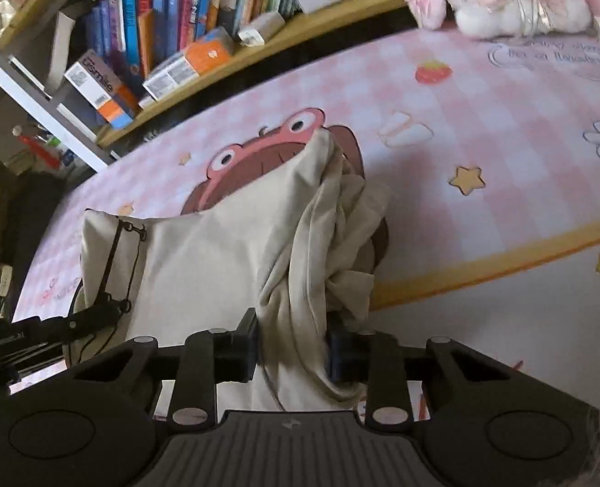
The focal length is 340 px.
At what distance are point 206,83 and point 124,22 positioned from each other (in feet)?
0.60

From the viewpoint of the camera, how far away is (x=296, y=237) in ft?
0.42

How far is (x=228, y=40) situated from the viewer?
42.0 cm

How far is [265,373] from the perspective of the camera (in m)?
0.12

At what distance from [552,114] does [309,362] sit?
0.25 metres

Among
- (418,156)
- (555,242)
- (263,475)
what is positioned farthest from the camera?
(418,156)

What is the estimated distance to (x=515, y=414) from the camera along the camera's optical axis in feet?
0.17

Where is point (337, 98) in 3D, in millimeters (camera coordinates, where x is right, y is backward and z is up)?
(38, -317, 144)

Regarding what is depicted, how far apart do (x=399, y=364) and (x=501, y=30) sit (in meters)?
0.33

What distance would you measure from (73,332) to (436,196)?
0.892 ft

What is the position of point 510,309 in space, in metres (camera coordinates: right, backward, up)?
(0.113, -0.155, -0.036)

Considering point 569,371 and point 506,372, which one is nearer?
point 506,372

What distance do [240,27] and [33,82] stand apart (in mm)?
411

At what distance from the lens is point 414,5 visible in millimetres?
291

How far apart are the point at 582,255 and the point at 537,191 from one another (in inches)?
2.07

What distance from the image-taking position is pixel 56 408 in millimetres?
48

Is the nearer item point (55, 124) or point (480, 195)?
point (480, 195)

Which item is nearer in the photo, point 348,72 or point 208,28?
point 348,72

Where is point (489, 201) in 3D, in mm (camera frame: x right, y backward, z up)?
(120, -191, 26)

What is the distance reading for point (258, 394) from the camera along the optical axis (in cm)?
12.3

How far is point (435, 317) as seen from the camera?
0.571 ft

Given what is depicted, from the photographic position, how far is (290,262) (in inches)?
4.97

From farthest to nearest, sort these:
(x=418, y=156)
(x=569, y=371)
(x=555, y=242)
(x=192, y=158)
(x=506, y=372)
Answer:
1. (x=192, y=158)
2. (x=418, y=156)
3. (x=555, y=242)
4. (x=569, y=371)
5. (x=506, y=372)
